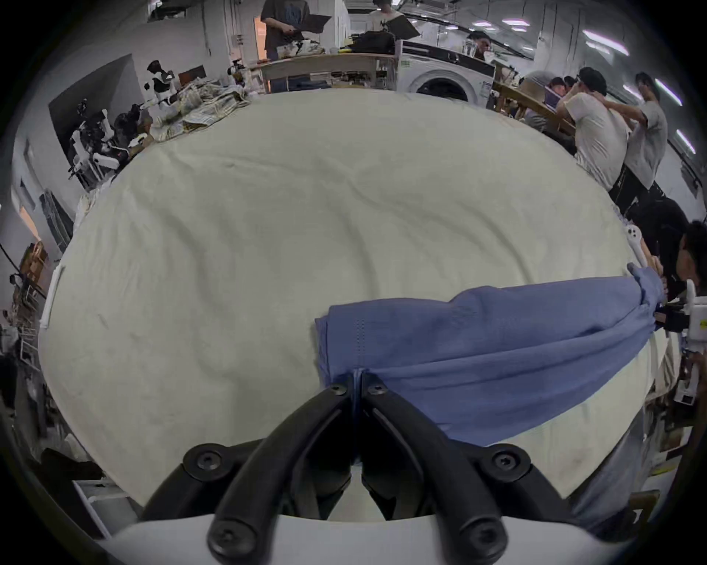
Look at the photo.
[INFO] closest to lens, point (432, 116) or point (291, 248): point (291, 248)
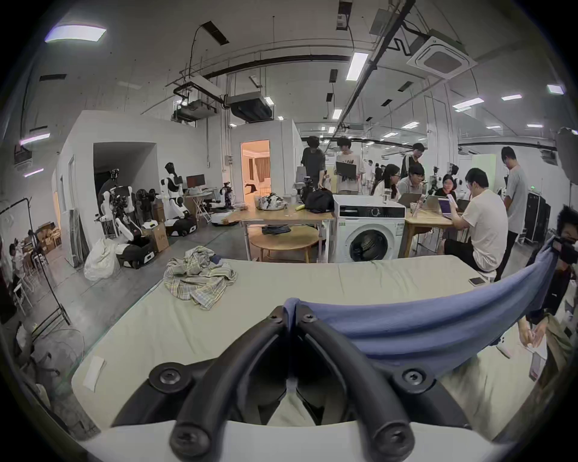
[INFO] closest to lens, point (152, 153) or point (430, 211): point (430, 211)
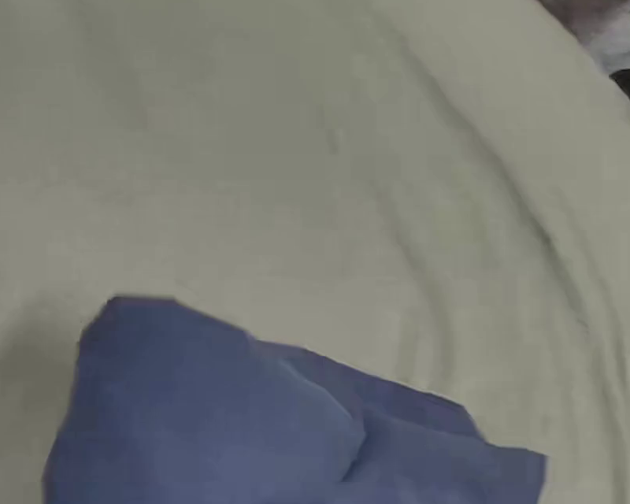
[INFO] closest to lens, point (64, 59) or point (272, 1): point (64, 59)
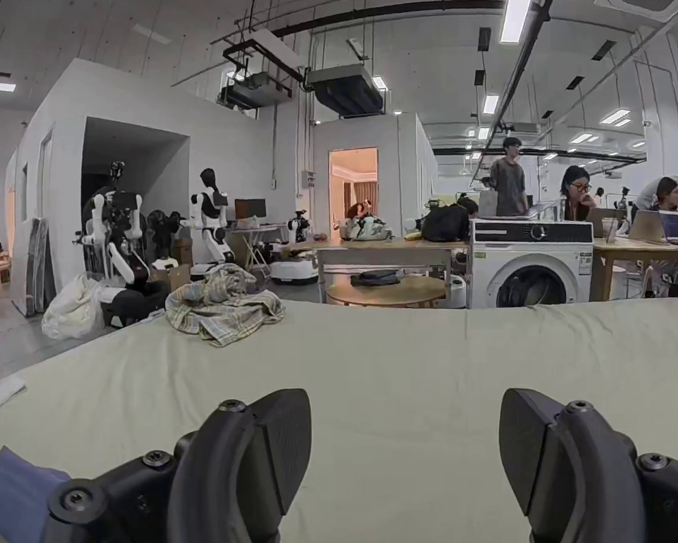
[INFO] closest to lens, point (424, 293) or point (601, 272): point (601, 272)
